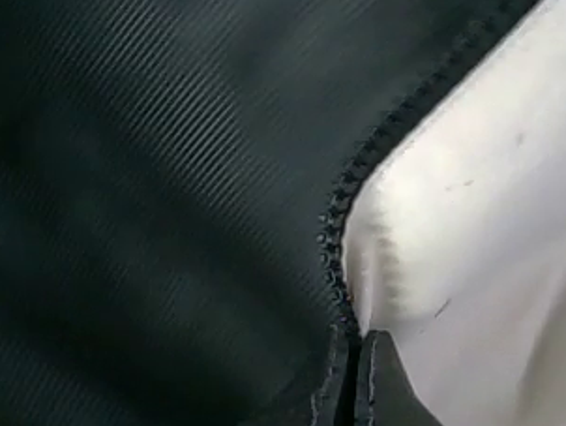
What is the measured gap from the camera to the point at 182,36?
0.252 m

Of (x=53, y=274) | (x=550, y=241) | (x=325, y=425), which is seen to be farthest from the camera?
(x=53, y=274)

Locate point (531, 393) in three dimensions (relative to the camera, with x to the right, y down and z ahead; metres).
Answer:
(0.076, 0.055, 0.217)

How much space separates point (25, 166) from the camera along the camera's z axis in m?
0.276

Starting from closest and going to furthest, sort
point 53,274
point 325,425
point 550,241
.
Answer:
point 325,425
point 550,241
point 53,274

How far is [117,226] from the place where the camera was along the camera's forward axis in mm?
264

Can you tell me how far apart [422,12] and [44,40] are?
134 millimetres

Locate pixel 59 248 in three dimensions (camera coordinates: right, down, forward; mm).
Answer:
(-78, 13, 271)

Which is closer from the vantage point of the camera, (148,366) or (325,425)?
(325,425)

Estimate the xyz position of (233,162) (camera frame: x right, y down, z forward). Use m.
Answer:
(-0.016, -0.016, 0.249)

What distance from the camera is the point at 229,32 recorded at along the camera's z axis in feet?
0.802

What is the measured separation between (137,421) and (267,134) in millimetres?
113

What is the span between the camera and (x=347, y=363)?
12.2cm

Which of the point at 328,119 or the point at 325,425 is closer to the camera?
the point at 325,425

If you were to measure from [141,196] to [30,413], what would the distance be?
0.094 metres

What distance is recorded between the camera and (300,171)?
0.789ft

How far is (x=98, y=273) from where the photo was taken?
0.874 ft

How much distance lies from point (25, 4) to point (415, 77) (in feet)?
0.463

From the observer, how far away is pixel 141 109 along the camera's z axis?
0.855ft

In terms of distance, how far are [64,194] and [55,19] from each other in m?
0.060

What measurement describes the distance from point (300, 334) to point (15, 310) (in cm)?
10.9

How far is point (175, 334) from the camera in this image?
0.843 ft

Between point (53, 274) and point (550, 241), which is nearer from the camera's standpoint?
point (550, 241)
